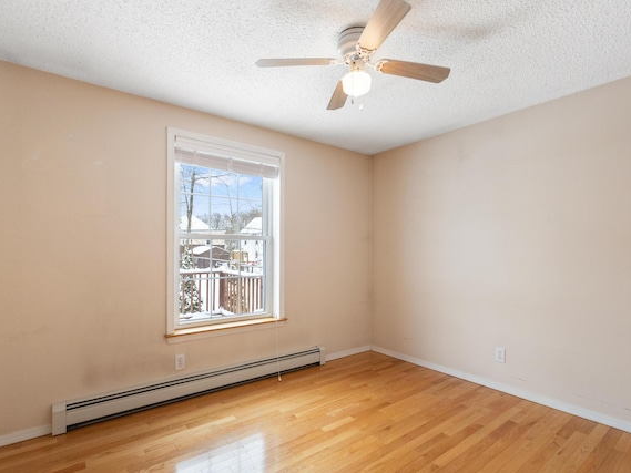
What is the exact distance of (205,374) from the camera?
2945mm

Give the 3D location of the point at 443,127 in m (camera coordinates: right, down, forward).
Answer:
(1.30, -1.11, 3.44)

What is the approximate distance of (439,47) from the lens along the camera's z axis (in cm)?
208

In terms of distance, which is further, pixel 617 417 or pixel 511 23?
pixel 617 417

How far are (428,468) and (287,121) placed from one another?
9.70 feet

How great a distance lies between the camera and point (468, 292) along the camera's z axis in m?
3.36

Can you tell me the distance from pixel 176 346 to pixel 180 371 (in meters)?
0.22

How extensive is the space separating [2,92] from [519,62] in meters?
3.43

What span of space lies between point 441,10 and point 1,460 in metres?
3.58

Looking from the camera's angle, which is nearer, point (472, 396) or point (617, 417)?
point (617, 417)

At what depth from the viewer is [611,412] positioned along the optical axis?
2.46 metres

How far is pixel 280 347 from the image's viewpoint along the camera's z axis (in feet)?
11.5

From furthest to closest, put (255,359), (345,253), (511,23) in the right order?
(345,253) → (255,359) → (511,23)

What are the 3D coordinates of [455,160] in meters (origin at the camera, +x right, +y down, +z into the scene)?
(1.45, -0.79, 3.50)

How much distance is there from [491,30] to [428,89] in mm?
699

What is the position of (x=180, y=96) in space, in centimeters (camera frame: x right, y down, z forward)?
(-111, -114, 275)

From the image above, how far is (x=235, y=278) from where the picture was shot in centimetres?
337

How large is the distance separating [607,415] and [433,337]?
1.48 m

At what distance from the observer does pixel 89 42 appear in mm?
2029

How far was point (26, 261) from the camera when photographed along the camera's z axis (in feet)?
7.43

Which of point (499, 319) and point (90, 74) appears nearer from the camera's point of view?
point (90, 74)

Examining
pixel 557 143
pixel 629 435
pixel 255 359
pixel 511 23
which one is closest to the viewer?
pixel 511 23

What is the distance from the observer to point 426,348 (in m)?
3.71
